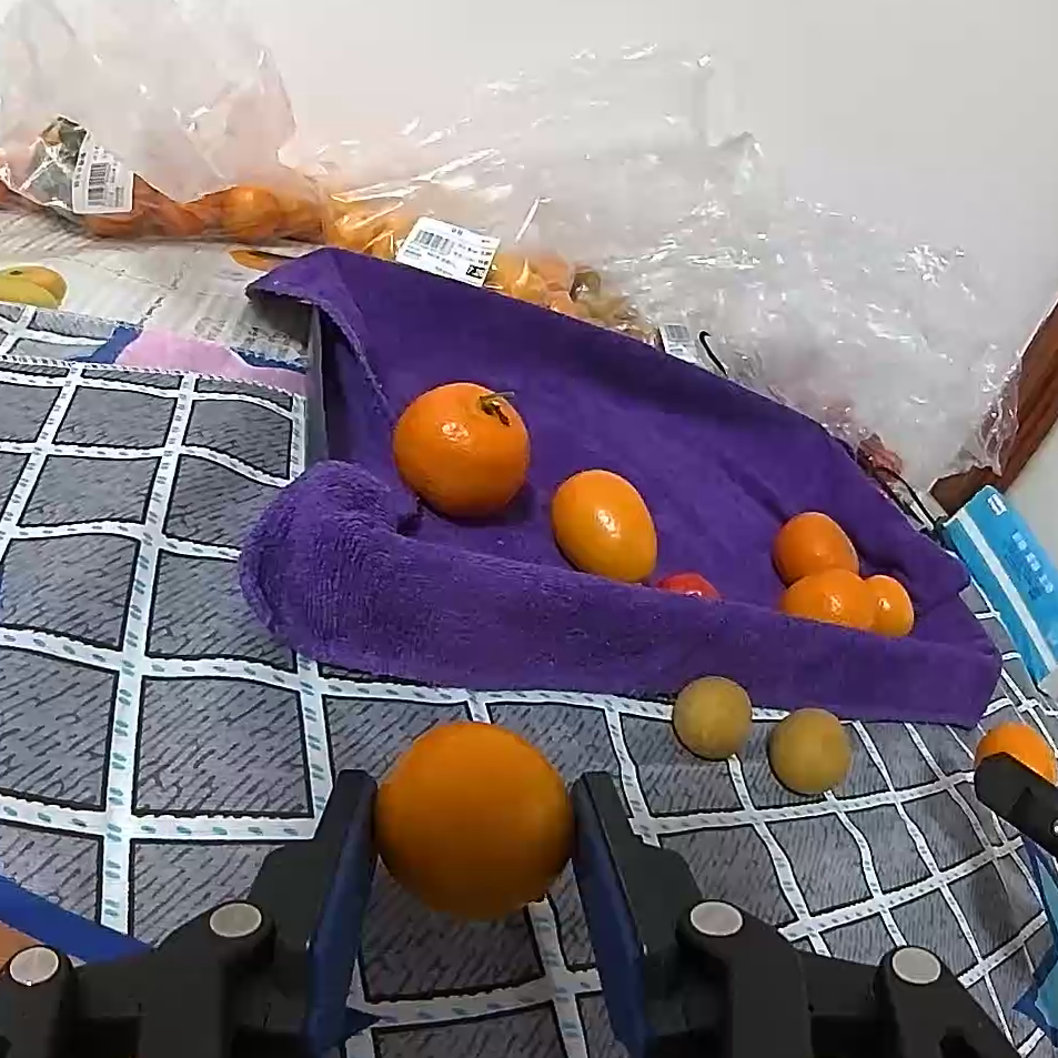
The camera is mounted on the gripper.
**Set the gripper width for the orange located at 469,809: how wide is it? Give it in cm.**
3 centimetres, roughly.

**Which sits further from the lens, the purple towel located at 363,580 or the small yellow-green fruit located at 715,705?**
Probably the small yellow-green fruit.

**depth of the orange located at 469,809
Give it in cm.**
About 10 centimetres from the camera.

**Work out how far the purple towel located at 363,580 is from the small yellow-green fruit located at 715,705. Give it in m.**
My estimate is 0.11 metres.

